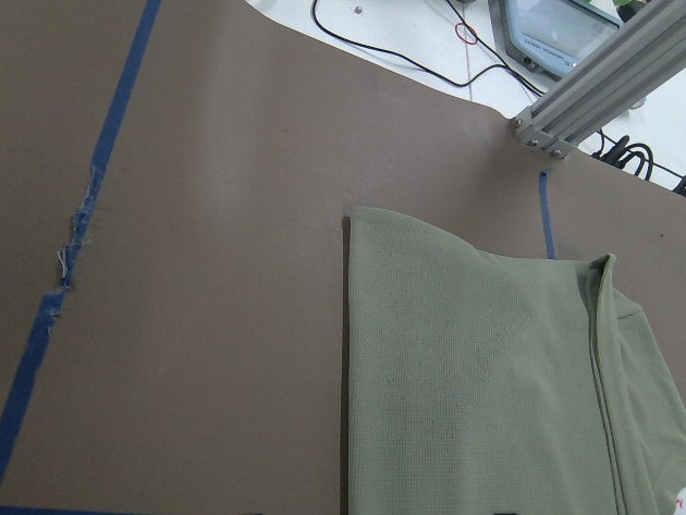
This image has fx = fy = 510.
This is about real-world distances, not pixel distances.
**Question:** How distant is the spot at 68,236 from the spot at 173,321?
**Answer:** About 3.2 inches.

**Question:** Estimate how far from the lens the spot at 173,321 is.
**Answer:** About 12.1 inches.

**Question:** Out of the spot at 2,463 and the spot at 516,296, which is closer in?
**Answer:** The spot at 2,463.

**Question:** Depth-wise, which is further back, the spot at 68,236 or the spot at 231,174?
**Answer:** The spot at 231,174.

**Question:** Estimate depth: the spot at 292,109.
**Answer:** About 16.5 inches.

